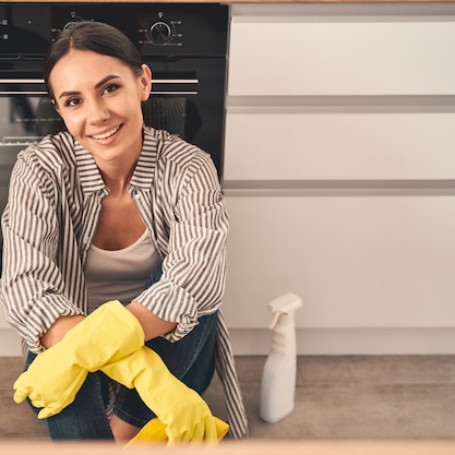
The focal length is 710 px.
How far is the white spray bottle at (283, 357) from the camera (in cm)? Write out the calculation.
Edge pixels: (286, 293), (276, 422)
Actual size ~ 30.3 cm
Size in pixels = sqrt((286 - 276)**2 + (422 - 293)**2) = 129 px
Distance = focal length * actual size / size in pixels = 710 * 30.3 / 129 = 166.8 cm
